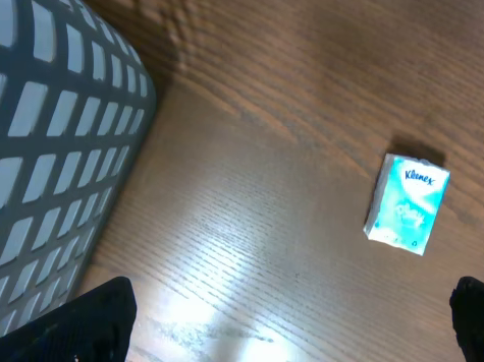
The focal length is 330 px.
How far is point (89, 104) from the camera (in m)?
0.18
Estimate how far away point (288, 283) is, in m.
0.32
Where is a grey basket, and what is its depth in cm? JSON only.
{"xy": [59, 96], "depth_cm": 15.4}
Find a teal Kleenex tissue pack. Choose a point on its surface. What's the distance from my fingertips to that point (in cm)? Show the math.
Where the fingertips would meet: pixel (287, 296), depth: about 9.5 cm
Teal Kleenex tissue pack: pixel (413, 180), depth: about 27.2 cm
Ahead = object depth - fingertip depth = 27.2 - 9.5 = 17.7 cm
Right of the fingertips: about 10.2 cm
Down from the fingertips: about -3.3 cm
Total distance = sqrt(ahead^2 + right^2 + down^2) = sqrt(17.7^2 + 10.2^2 + (-3.3)^2) = 20.7 cm
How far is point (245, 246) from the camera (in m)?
0.31
